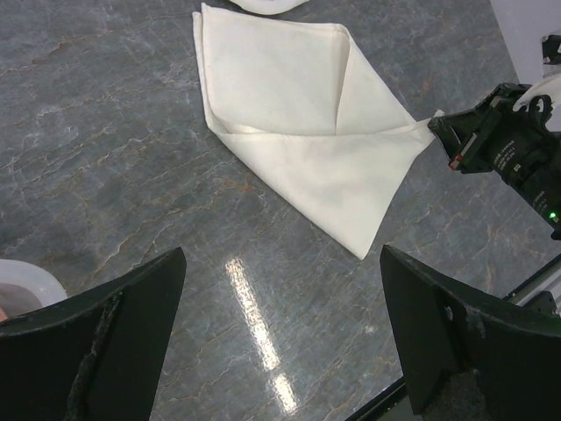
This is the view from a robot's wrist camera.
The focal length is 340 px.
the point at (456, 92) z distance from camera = 58.3 centimetres
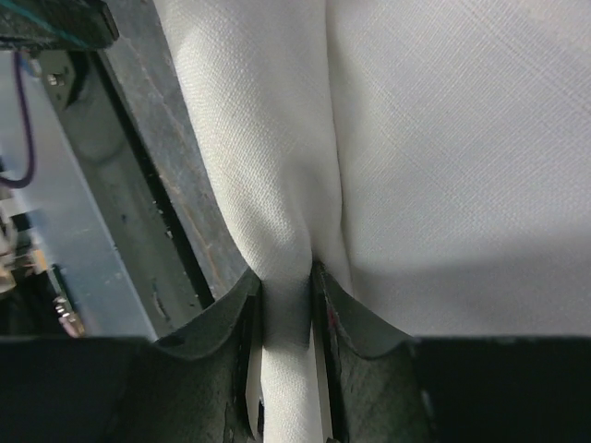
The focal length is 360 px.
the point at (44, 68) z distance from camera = 29.1 centimetres
